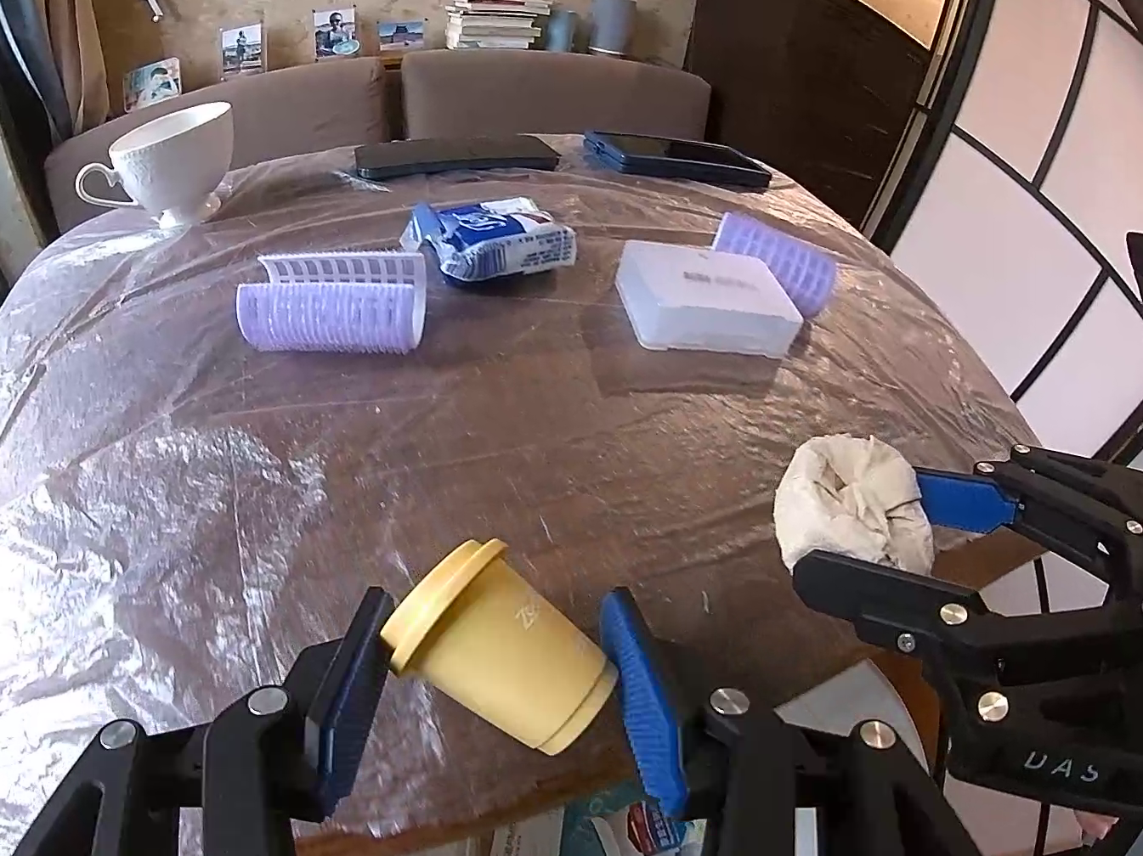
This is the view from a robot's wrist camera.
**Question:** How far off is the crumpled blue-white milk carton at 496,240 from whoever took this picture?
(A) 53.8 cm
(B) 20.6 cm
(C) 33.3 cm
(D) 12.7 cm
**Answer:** B

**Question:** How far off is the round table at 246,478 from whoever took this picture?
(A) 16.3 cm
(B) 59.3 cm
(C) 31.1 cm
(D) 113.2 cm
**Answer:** A

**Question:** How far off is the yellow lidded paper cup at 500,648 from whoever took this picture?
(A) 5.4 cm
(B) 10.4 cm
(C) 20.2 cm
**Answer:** B

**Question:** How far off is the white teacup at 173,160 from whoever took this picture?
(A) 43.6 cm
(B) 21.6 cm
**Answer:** B

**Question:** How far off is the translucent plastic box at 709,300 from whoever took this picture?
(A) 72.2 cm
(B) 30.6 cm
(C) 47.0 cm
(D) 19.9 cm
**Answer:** D

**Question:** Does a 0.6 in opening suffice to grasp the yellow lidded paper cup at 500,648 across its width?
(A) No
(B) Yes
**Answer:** A

